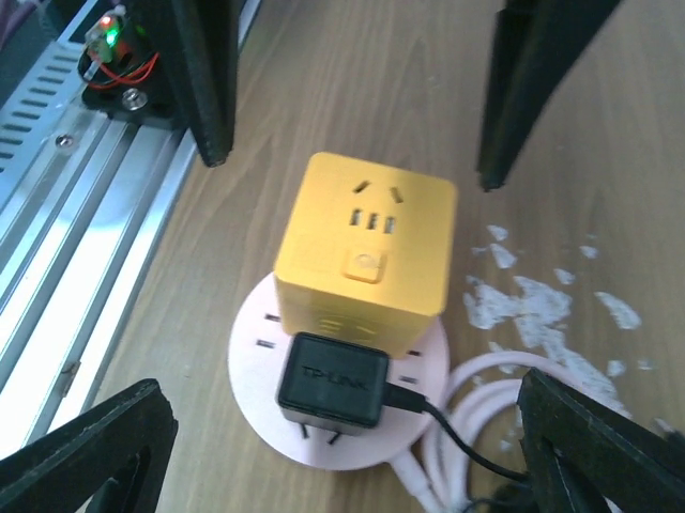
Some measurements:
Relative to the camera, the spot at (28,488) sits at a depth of 2.1 in.
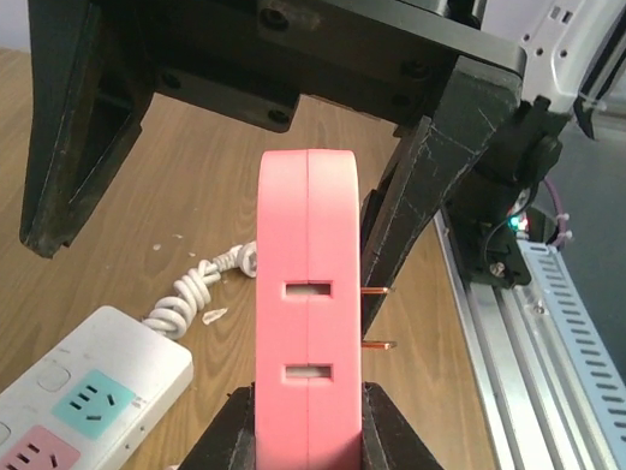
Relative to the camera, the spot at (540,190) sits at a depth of 23.5 in.
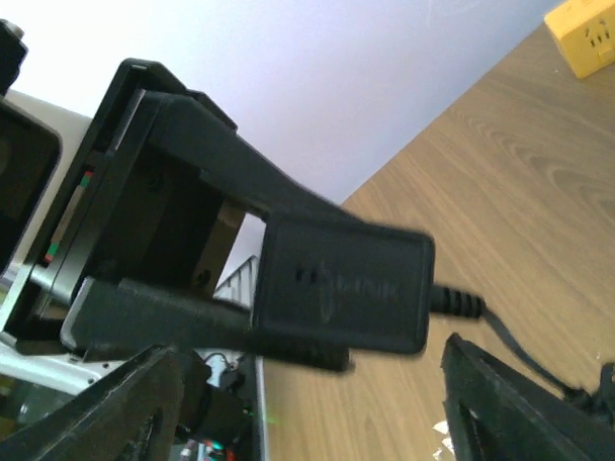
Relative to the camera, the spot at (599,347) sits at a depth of 10.6 in.
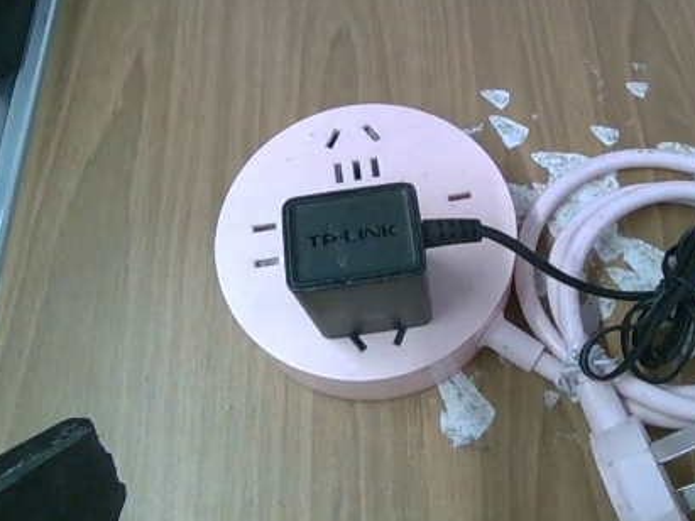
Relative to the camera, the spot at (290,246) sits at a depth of 6.6 in.
